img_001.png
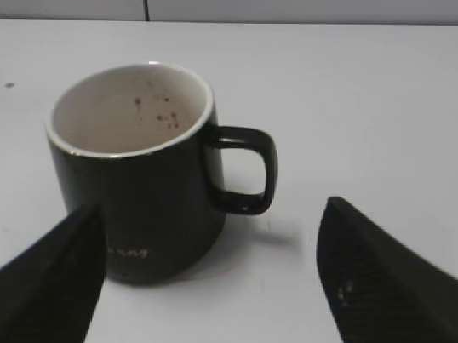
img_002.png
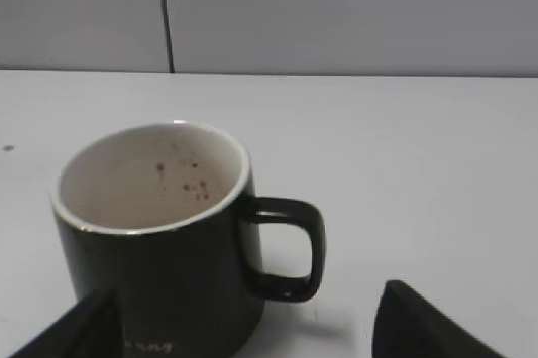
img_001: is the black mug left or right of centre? left
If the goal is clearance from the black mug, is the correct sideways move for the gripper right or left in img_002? right
